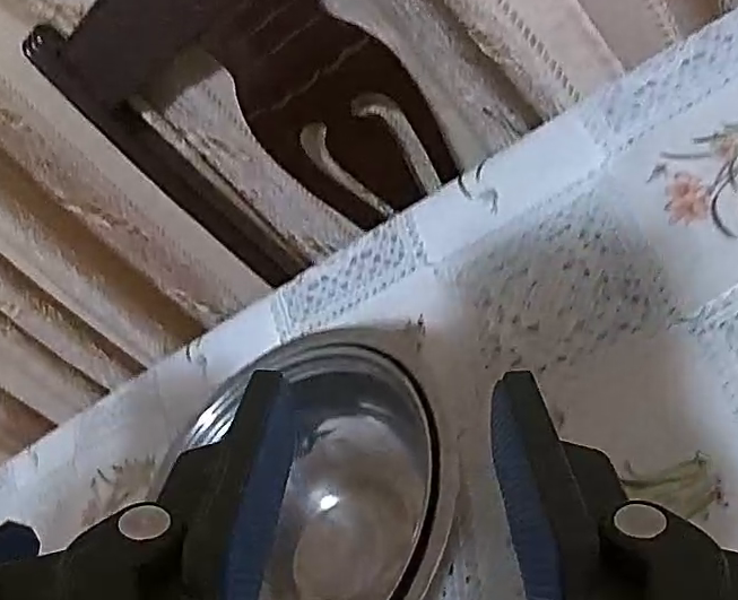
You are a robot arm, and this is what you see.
**Question:** quick q: pixel (725, 564) under 14 cm from the cam? (yes/no)
**Answer:** Yes.

**Question:** Which is the closer of the two, pixel (7, 41) or pixel (555, 281)?
**Answer:** Pixel (555, 281).

**Question:** From pixel (463, 125), how far is pixel (482, 77), in cm?
**Answer:** 5.2 cm.

**Question:** Pixel (463, 125): more than 100 cm from the lens or not? (yes/no)
**Answer:** No.

**Question:** Can you tell how far pixel (463, 53) is from the camera, in cm?
**Answer:** 63.4 cm.

